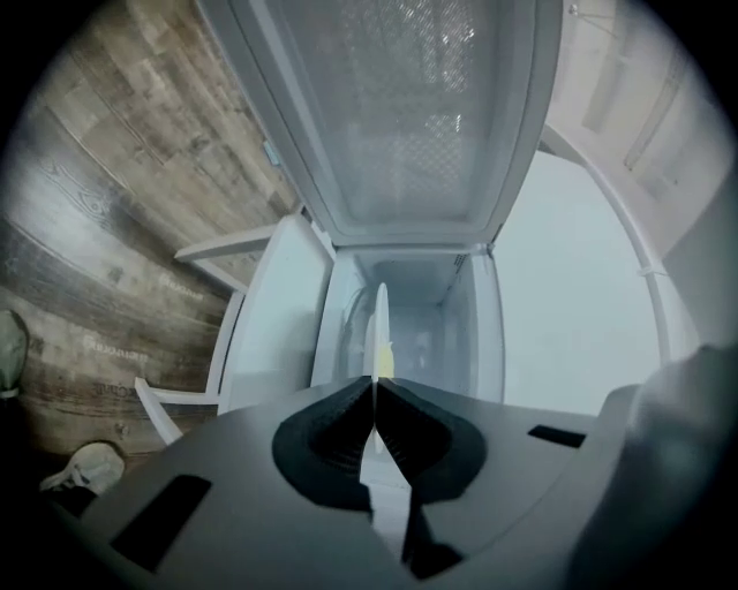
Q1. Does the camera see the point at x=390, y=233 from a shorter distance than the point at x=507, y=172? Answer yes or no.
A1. no

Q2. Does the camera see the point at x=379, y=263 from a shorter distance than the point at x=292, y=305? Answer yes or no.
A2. no

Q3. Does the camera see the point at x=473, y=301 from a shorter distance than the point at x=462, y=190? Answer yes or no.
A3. no

